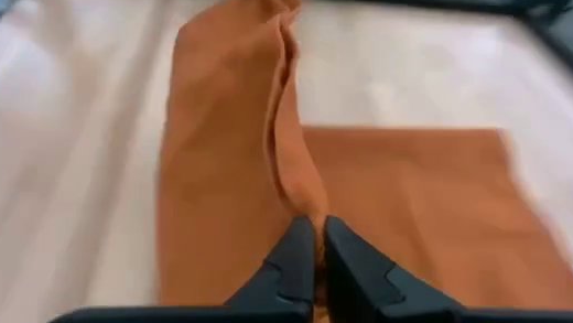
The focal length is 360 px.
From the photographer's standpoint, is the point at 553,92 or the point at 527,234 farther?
the point at 553,92

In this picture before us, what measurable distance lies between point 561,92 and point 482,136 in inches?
7.53

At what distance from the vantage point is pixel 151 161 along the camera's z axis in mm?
292

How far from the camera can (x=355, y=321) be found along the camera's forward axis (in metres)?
0.07

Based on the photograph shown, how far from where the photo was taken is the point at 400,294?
0.06 meters

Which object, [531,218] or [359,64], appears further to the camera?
[359,64]

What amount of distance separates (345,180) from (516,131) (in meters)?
0.22

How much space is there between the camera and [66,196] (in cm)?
25.9

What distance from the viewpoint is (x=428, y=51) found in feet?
1.59

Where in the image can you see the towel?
(225, 159)

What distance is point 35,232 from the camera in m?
0.24

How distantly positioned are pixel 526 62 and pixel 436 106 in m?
0.21

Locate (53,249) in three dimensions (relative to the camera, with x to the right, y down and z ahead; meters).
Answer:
(-0.152, 0.058, 0.231)

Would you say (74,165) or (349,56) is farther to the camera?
(349,56)

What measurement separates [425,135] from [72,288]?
1.045ft

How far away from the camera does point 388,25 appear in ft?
1.71

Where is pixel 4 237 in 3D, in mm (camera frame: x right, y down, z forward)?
(-185, 50, 232)

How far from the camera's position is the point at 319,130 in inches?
13.26
